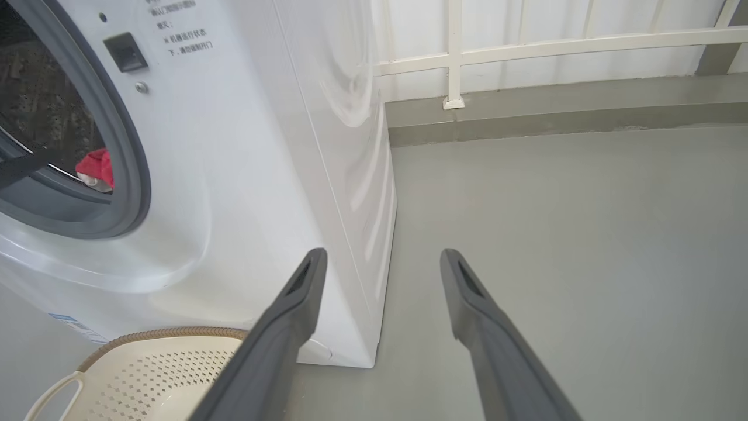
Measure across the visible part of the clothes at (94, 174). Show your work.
Actual span ≈ 5.0 cm
Endpoints: (89, 152), (99, 191)
Span in the image = √((99 - 89)² + (191 - 152)²) = 40 px
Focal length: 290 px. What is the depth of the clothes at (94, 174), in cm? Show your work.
Distance = focal length × actual span / span in the image = 290 × 5.0 / 40 = 36.2 cm
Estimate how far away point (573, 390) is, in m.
0.37
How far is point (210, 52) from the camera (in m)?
0.15
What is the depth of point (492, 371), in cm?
6.3
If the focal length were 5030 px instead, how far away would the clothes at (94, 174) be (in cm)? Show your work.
Distance = focal length × actual span / span in the image = 5030 × 5.0 / 40 = 628.8 cm
